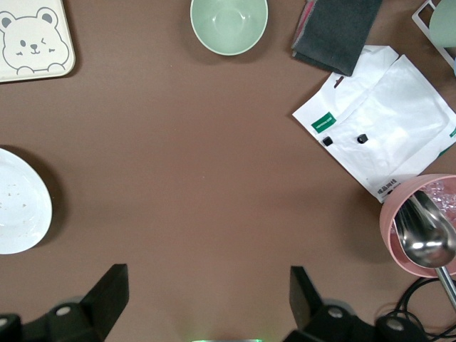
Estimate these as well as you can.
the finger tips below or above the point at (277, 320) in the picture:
above
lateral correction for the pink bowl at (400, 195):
right
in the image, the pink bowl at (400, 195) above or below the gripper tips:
above
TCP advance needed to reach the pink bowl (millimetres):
316
